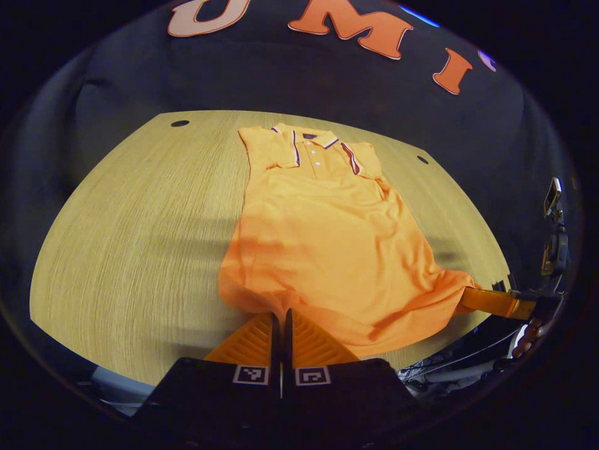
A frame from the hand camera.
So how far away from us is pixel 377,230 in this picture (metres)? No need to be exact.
Depth: 0.29 m.
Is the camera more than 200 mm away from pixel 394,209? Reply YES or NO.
YES
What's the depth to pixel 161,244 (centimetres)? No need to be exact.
Estimated at 20 cm.
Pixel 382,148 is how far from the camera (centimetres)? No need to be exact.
Close to 58 cm.
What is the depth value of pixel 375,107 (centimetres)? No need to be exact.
I'd estimate 57 cm.
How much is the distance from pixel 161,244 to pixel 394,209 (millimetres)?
Best guess: 370 mm.
